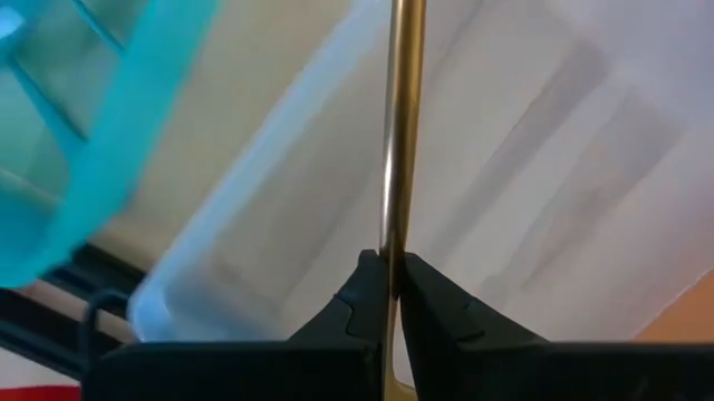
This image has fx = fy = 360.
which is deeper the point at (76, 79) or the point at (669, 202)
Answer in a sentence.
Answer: That's the point at (669, 202).
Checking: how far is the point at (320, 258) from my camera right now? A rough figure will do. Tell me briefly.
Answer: About 22 centimeters from the camera.
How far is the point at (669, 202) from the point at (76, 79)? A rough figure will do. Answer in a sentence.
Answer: That's roughly 35 centimeters.
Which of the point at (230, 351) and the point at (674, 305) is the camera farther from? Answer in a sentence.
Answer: It would be the point at (674, 305).
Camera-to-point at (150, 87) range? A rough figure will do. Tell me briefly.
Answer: Roughly 19 centimeters.
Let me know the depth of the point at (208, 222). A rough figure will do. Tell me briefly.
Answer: Around 21 centimeters.
